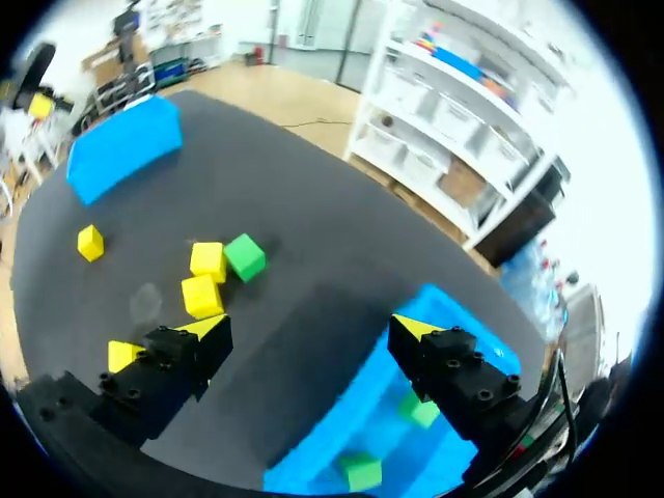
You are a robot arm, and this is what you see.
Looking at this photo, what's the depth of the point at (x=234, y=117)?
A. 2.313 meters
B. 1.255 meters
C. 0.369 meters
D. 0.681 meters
C
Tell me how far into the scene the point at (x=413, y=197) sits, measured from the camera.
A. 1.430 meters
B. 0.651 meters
A
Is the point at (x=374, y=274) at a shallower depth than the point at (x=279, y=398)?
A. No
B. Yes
A
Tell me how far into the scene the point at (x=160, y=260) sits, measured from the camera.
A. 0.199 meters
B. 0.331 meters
A
